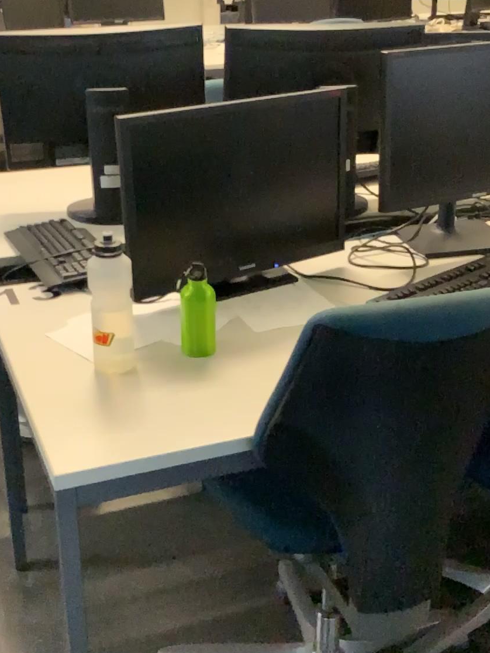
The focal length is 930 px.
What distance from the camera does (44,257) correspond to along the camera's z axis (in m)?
2.16

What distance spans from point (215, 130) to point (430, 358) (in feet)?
2.67

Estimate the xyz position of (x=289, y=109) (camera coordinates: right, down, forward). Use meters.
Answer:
(0.10, -0.47, 2.00)

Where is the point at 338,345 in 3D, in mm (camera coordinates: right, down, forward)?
(129, 26, 1288)

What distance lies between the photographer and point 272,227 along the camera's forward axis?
2057 millimetres

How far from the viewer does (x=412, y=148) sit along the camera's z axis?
7.13 feet

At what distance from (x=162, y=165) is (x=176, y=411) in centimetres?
56

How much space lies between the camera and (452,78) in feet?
7.06

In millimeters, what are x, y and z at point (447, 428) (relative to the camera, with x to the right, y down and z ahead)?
(303, 153, 1400)

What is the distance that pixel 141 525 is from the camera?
2.44m

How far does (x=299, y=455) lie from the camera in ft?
4.70

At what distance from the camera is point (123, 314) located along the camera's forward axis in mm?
1758

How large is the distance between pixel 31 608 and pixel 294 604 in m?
0.63

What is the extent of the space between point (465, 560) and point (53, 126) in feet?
5.00

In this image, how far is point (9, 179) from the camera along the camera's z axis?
2779 mm

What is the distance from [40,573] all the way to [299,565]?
0.66m

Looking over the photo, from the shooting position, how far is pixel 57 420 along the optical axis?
4.94 ft
